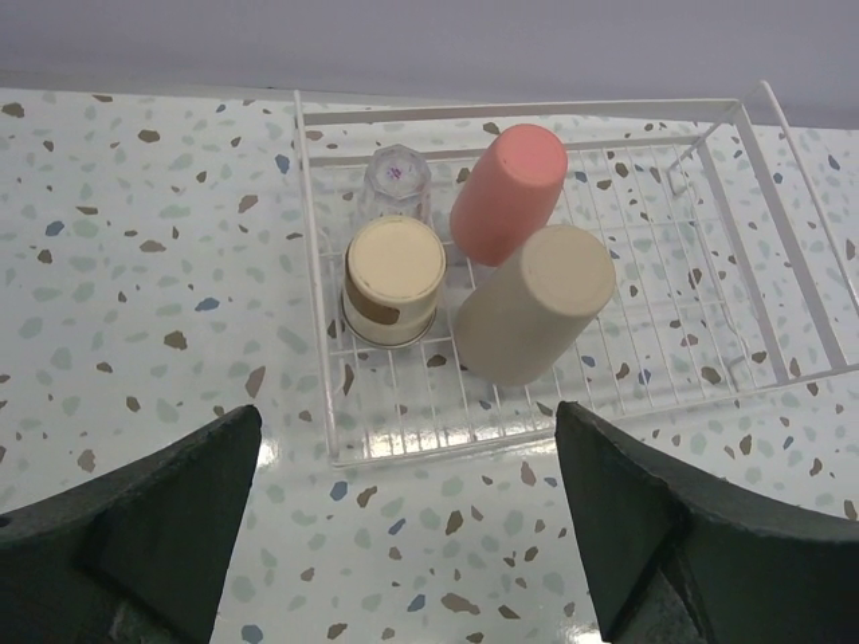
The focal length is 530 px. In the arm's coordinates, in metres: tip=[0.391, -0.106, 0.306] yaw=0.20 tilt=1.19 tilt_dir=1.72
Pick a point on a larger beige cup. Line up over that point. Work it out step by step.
Larger beige cup: pixel (529, 311)
Going straight down, the gripper lands at: (367, 479)
Error right in the picture ≈ 0.084 m
Error up in the picture ≈ 0.087 m
Picture right, in the arm's axes = (cos(yaw), sin(yaw)) = (cos(0.20), sin(0.20)) = (0.980, 0.199)
Picture up, in the arm's axes = (-sin(yaw), cos(yaw)) = (-0.199, 0.980)
Move = error right × picture right + error up × picture up = 0.084 × (0.980, 0.199) + 0.087 × (-0.199, 0.980) = (0.065, 0.102) m
New position = tip + move = (0.391, -0.106) + (0.065, 0.102) = (0.456, -0.004) m
Length of the move = √(0.065² + 0.102²) = 0.121 m
Lined up to begin with (within 0.02 m)? 0.121 ≥ 0.02, so no
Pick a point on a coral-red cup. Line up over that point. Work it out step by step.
Coral-red cup: pixel (512, 191)
Going straight down, the gripper lands at: (367, 479)
Error right in the picture ≈ 0.083 m
Error up in the picture ≈ 0.182 m
Picture right, in the arm's axes = (cos(yaw), sin(yaw)) = (cos(0.20), sin(0.20)) = (0.980, 0.199)
Picture up, in the arm's axes = (-sin(yaw), cos(yaw)) = (-0.199, 0.980)
Move = error right × picture right + error up × picture up = 0.083 × (0.980, 0.199) + 0.182 × (-0.199, 0.980) = (0.045, 0.195) m
New position = tip + move = (0.391, -0.106) + (0.045, 0.195) = (0.436, 0.089) m
Length of the move = √(0.045² + 0.195²) = 0.200 m
Lined up to begin with (within 0.02 m)? 0.200 ≥ 0.02, so no
